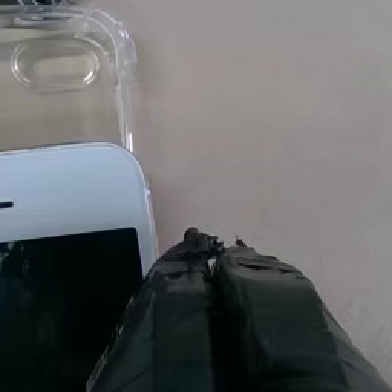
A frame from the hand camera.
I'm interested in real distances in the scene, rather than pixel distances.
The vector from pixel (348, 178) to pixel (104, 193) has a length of 2 inches.
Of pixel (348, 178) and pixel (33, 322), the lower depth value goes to pixel (33, 322).
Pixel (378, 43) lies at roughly 5 inches from the camera.
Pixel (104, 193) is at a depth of 4 inches.
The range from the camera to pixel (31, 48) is 4 inches.
